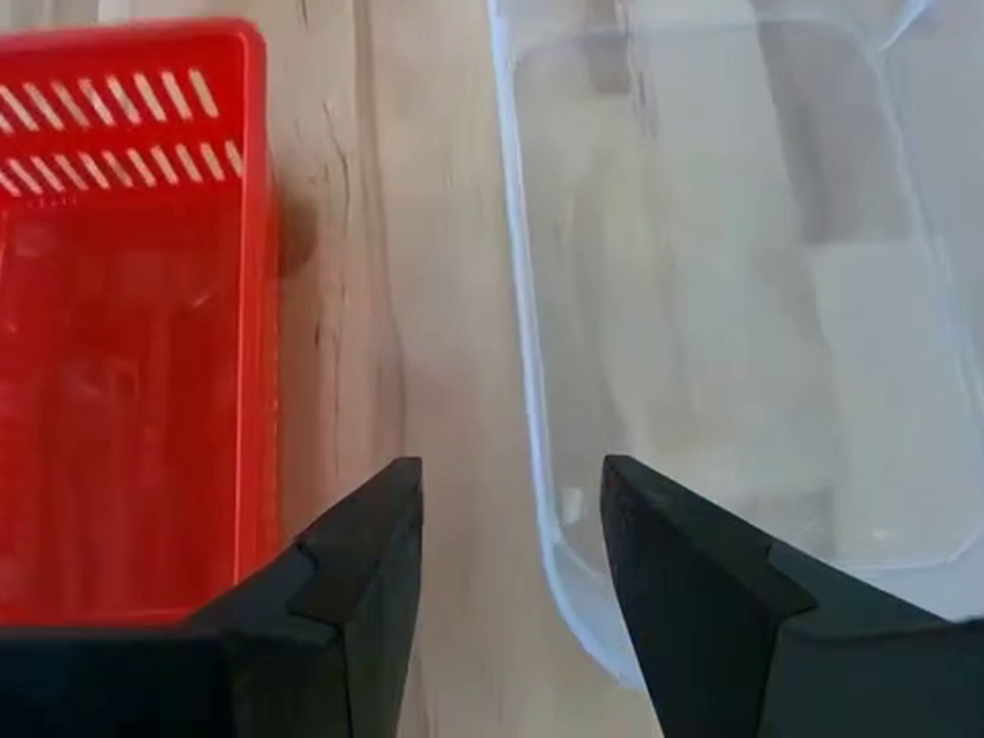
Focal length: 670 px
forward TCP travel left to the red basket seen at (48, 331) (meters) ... 0.095
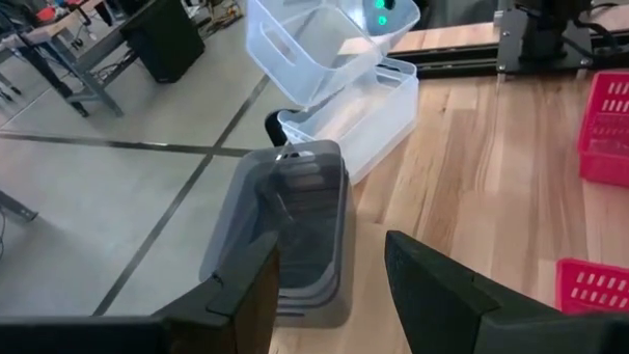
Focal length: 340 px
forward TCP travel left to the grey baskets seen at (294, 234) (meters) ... 0.337
